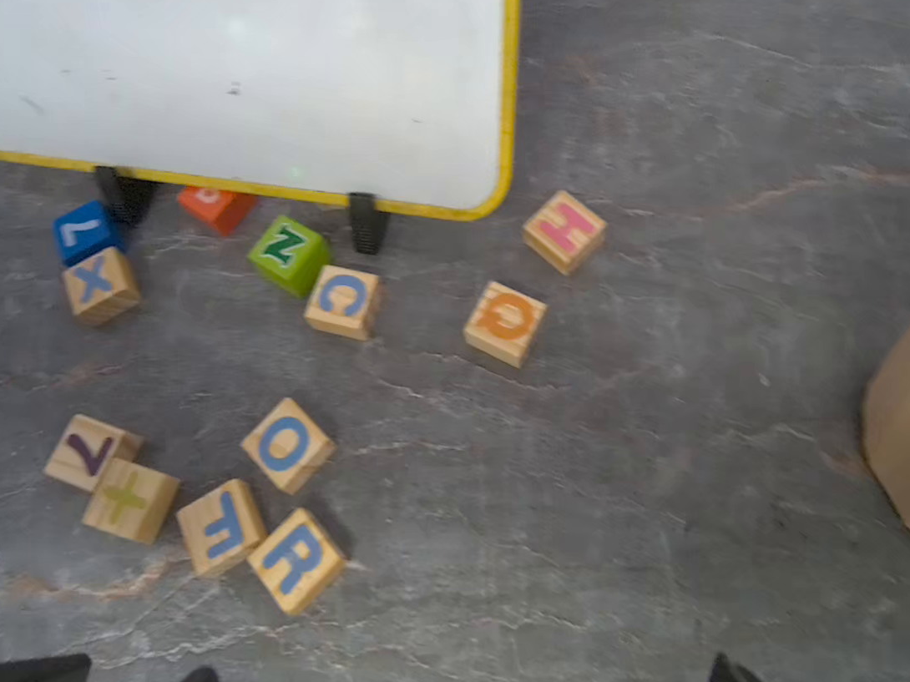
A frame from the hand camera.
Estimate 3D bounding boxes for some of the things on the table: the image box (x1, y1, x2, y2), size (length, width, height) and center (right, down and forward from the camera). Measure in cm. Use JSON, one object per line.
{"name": "green letter block", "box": [249, 216, 331, 299], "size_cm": [3.2, 3.1, 2.1], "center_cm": [-8.6, -3.7, 30.3]}
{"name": "wooden letter block", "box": [63, 248, 141, 326], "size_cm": [3.5, 3.1, 1.6], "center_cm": [-19.1, -2.4, 31.2]}

